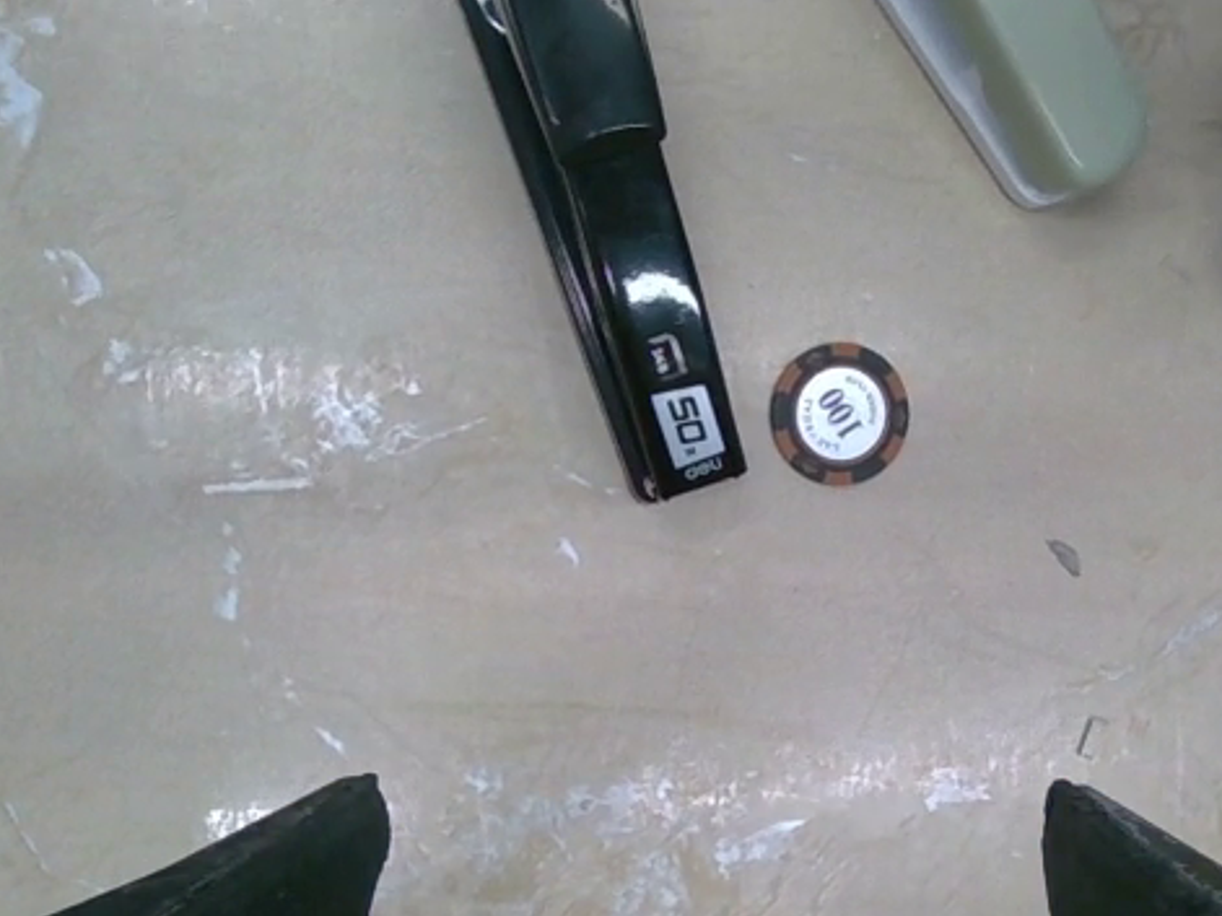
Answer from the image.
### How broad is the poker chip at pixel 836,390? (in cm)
3.9cm

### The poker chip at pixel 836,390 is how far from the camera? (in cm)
31.3cm

